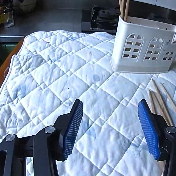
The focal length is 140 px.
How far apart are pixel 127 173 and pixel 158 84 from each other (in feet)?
0.841

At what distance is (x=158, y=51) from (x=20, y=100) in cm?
36.3

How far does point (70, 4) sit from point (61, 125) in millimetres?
1037

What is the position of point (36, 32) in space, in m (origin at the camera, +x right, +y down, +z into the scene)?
(-0.222, -0.219, 0.524)

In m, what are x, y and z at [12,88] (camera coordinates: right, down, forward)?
(-0.189, 0.007, 0.308)

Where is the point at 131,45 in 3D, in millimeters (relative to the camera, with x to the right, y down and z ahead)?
(106, -104, 318)

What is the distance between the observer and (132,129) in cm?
25.1

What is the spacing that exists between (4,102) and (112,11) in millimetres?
781

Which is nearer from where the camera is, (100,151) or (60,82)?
(100,151)

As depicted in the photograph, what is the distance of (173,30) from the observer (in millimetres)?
338

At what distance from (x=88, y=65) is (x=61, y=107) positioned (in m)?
0.157

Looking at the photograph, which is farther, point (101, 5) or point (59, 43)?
point (101, 5)

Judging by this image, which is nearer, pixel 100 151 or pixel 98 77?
pixel 100 151

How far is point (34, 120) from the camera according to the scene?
0.256 meters

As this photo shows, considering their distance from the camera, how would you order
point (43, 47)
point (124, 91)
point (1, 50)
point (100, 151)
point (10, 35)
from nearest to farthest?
1. point (100, 151)
2. point (124, 91)
3. point (43, 47)
4. point (10, 35)
5. point (1, 50)

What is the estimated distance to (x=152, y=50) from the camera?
0.325 metres

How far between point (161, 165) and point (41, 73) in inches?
13.49

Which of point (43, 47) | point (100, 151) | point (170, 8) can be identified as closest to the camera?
point (100, 151)

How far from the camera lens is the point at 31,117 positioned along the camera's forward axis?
0.853 ft

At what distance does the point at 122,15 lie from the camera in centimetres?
30.1

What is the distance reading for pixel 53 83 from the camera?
0.331 meters

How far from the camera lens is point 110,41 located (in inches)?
19.92

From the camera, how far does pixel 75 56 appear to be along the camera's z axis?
41.8 cm
